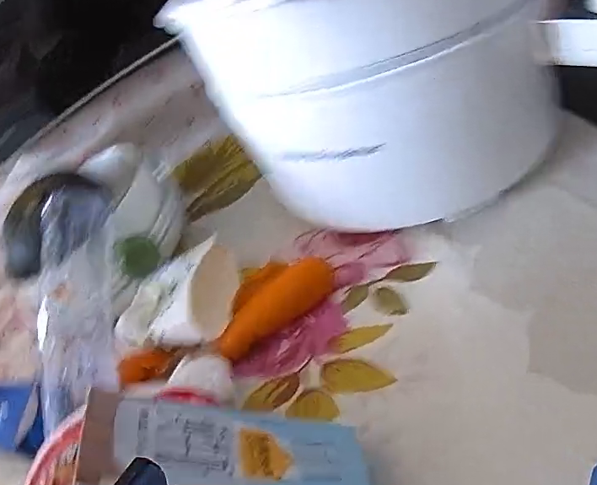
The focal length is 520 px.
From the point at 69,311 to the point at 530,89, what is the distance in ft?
0.988

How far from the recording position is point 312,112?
10.40 inches

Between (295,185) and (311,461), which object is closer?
(311,461)

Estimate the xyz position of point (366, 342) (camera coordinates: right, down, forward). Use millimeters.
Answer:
(37, 54, 276)

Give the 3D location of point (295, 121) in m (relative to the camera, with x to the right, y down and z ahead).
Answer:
(-0.003, -0.065, 0.274)

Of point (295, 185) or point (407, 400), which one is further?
point (295, 185)

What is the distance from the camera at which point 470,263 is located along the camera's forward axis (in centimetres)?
28.2

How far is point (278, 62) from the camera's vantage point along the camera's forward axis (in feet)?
0.811

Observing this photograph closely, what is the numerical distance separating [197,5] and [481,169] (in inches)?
7.08

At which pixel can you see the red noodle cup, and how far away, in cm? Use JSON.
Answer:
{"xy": [57, 470], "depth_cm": 20.6}

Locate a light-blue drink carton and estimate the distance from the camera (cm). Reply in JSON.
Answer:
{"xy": [251, 474], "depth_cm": 18.2}

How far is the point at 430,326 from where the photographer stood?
0.264m

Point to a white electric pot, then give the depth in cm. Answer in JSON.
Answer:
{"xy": [382, 82], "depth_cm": 24.3}

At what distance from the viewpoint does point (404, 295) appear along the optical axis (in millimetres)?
288

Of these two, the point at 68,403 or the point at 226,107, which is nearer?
the point at 68,403

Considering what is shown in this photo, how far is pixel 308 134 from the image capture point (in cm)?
27.6

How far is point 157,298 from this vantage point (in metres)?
0.354

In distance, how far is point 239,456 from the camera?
0.187 meters

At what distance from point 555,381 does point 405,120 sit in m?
0.148

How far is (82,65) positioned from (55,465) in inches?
14.27
